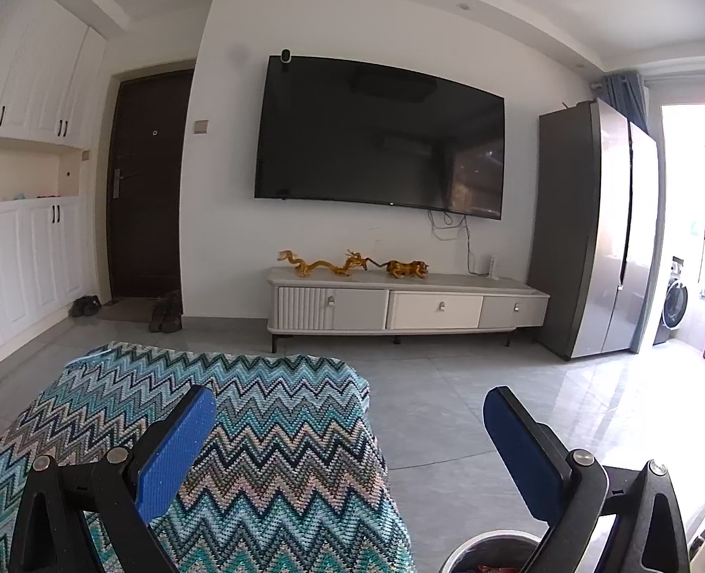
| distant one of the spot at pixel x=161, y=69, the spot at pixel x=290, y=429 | the spot at pixel x=161, y=69 |
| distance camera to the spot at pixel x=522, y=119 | 183 cm |
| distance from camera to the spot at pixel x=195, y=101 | 150 cm |
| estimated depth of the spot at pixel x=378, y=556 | 23 cm |
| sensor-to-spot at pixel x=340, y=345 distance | 180 cm |
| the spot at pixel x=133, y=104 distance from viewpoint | 187 cm |
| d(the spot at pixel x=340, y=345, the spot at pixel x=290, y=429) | 139 cm |
